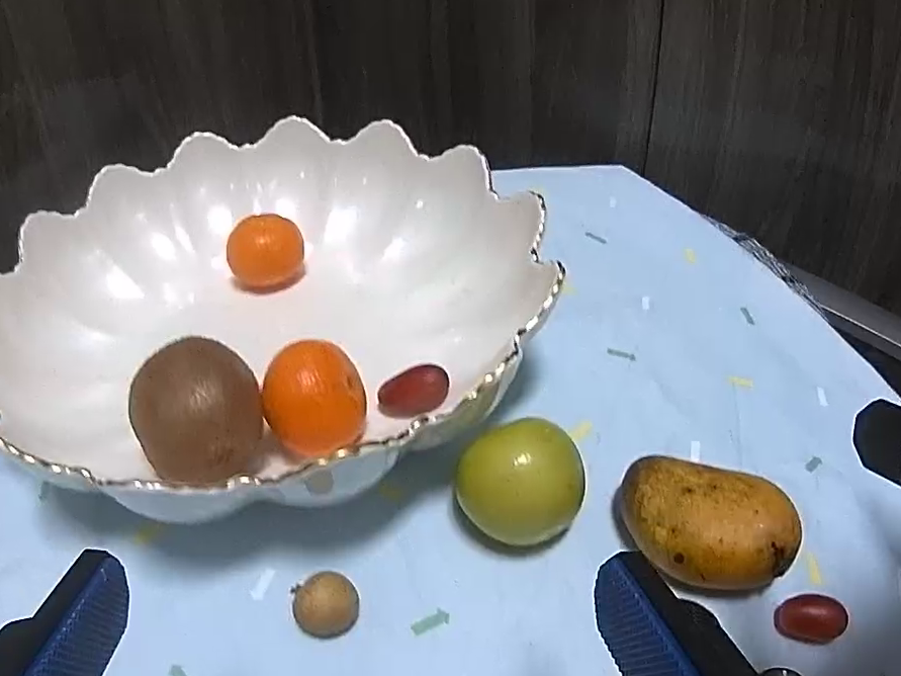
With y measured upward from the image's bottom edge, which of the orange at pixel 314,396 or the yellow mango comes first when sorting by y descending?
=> the orange
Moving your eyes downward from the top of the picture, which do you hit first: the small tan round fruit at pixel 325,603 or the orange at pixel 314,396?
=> the orange
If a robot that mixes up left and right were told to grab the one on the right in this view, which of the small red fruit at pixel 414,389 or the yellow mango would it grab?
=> the small red fruit
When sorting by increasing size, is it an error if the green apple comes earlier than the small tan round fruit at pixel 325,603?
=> yes
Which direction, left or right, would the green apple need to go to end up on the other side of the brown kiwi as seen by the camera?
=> left
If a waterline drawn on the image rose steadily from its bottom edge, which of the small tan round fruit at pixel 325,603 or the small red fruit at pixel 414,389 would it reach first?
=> the small tan round fruit
